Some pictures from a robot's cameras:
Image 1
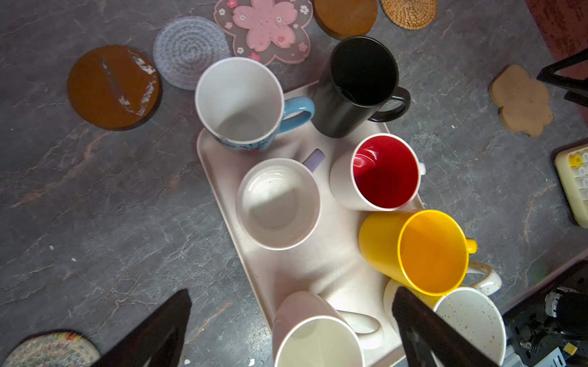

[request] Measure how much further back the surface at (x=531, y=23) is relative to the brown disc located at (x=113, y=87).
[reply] approx. 12.9 centimetres
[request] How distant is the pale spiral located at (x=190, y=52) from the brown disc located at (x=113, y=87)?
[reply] approx. 11.1 centimetres
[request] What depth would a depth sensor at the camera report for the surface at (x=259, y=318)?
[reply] approx. 27.3 centimetres
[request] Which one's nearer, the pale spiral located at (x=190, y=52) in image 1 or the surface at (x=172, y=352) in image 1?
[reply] the surface at (x=172, y=352) in image 1
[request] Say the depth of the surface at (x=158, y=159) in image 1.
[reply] approx. 28.0 centimetres
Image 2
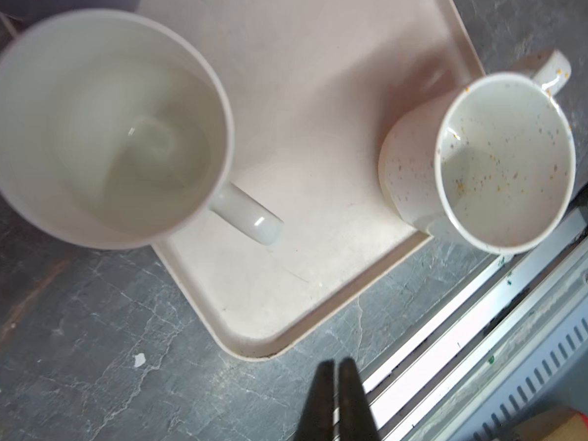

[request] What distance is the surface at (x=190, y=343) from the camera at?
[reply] approx. 24.8 centimetres
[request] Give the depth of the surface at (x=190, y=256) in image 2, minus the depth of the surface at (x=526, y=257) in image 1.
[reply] -10.1 centimetres
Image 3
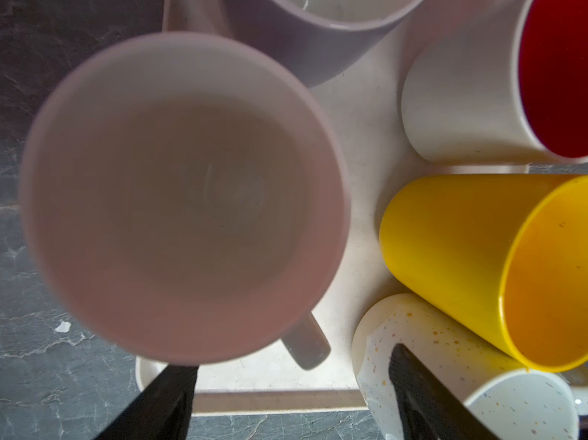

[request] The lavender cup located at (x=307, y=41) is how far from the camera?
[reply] approx. 9.0 centimetres
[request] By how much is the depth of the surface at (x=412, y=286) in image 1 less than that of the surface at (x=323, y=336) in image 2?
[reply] 5.7 centimetres
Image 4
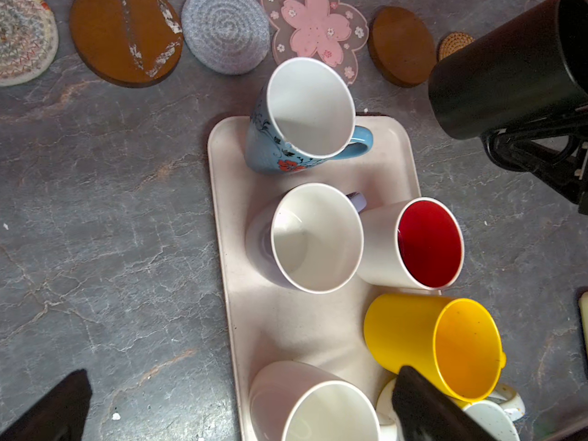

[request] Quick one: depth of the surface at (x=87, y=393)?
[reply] approx. 8.7 centimetres
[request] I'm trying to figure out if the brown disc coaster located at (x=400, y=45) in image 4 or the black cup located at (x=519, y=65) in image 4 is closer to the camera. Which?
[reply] the black cup
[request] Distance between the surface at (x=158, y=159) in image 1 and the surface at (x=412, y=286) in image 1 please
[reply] approx. 33.3 centimetres
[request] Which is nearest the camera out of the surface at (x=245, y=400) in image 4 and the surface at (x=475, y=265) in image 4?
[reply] the surface at (x=245, y=400) in image 4
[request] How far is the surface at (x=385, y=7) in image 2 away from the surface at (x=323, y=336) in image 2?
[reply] approx. 24.1 centimetres
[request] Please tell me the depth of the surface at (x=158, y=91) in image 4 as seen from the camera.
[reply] approx. 30.3 centimetres
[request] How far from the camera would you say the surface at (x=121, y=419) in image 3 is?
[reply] approx. 6.3 centimetres
